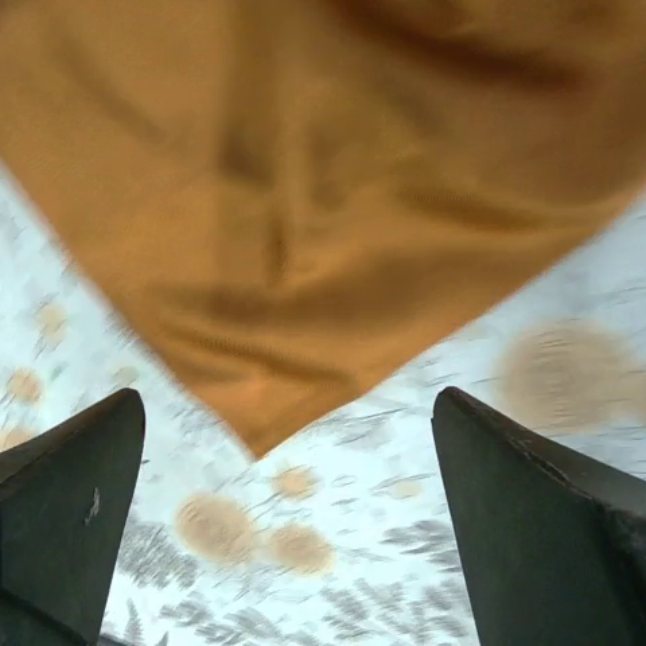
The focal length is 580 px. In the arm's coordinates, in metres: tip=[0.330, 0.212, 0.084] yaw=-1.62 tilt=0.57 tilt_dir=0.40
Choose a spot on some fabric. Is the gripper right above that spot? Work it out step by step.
Fabric: at (311, 168)
Spot straight below the gripper: (346, 304)
Error right in the image: about -0.013 m
Error up in the image: about 0.050 m
Image right, in the arm's axes = (cos(yaw), sin(yaw)) = (cos(-1.62), sin(-1.62)) = (-0.049, -0.999)
Image up, in the arm's axes = (-sin(yaw), cos(yaw)) = (0.999, -0.049)
Move = error right * image right + error up * image up = -0.013 * (-0.049, -0.999) + 0.050 * (0.999, -0.049) = (0.051, 0.011) m
New position = tip + move = (0.330, 0.212) + (0.051, 0.011) = (0.381, 0.223) m
Length of the move = sqrt(0.051^2 + 0.011^2) = 0.052 m
Lined up (within 0.02 m)? 0.052 >= 0.02, so no
